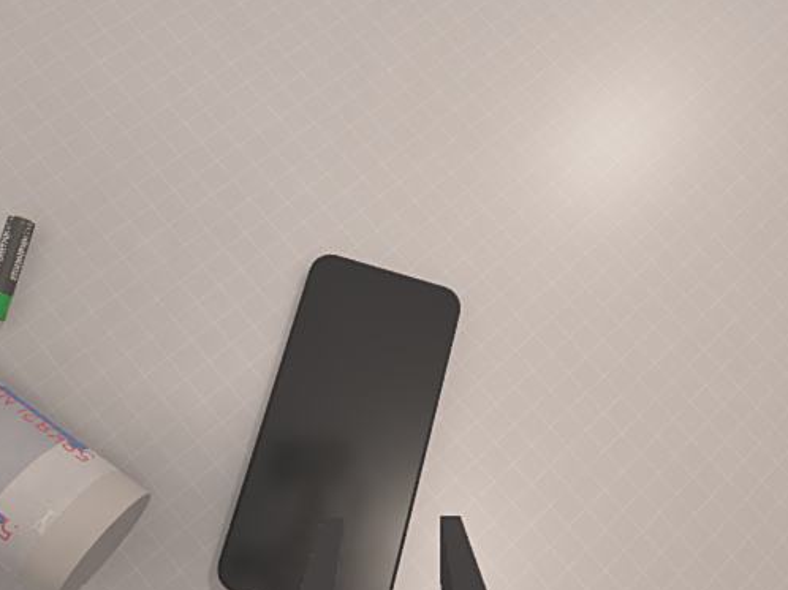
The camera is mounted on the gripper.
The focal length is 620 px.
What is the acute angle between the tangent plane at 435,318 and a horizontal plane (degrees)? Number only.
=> 0
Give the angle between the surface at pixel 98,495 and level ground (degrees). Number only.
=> 45
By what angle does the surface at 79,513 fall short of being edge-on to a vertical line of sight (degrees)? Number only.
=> 66
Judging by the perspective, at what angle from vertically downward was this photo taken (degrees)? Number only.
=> 17
